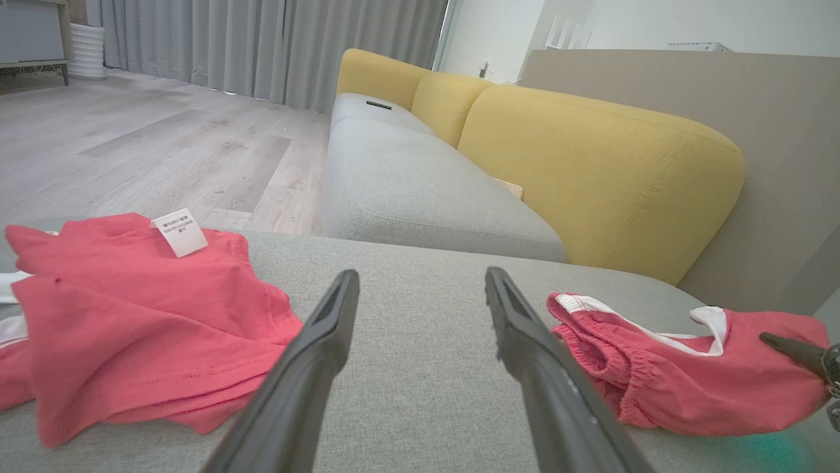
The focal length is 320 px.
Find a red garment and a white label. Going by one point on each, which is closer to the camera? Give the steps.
Red garment: at (161, 329), depth: about 18.7 cm
White label: at (179, 227), depth: about 24.4 cm
Depths: 18.7 < 24.4
Closer to the camera: red garment
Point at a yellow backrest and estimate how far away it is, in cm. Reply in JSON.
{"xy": [628, 173], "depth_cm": 71.8}
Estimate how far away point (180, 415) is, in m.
0.171
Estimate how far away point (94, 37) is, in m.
2.145
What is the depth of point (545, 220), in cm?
95.0
